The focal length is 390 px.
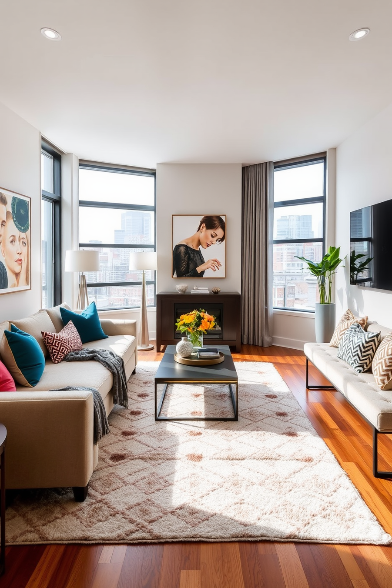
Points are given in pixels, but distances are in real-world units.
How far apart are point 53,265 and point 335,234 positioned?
3892 millimetres

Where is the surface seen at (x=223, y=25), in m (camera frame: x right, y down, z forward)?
(0.17, -1.67, 2.40)

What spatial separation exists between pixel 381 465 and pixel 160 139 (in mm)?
4071

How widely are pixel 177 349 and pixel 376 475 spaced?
186 centimetres

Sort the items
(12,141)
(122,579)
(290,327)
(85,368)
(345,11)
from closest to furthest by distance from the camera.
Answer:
(122,579)
(345,11)
(85,368)
(12,141)
(290,327)

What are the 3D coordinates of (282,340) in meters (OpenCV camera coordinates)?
(1.34, 0.72, 6.00)

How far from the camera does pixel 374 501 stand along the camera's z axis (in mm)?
2113

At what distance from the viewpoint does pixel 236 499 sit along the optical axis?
6.94 feet

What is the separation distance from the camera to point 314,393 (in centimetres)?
384

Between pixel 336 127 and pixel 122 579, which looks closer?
pixel 122 579

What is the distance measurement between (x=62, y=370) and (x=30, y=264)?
1.64m

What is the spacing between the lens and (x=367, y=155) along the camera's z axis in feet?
13.5

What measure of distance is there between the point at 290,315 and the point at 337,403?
2373mm

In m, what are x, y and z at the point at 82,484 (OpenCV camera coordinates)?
(-0.60, 1.02, 2.08)

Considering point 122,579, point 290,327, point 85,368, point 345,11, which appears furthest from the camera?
point 290,327

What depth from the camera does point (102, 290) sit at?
19.5 ft

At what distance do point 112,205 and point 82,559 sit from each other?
5059 mm

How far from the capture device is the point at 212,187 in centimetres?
591

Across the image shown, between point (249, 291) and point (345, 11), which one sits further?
point (249, 291)

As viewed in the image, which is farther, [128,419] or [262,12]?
[128,419]

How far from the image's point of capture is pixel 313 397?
12.2 feet

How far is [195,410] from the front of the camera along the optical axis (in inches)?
133

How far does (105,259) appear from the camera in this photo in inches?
237
